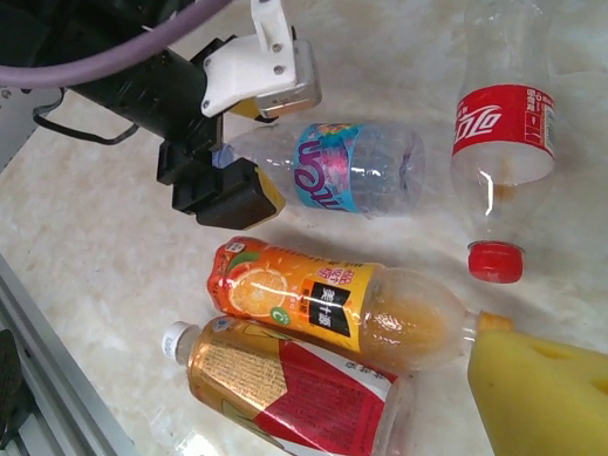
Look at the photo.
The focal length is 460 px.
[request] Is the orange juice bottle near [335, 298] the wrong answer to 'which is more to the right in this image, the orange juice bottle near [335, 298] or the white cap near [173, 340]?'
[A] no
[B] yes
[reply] A
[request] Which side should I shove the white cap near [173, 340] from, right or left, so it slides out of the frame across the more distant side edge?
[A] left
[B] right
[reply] A
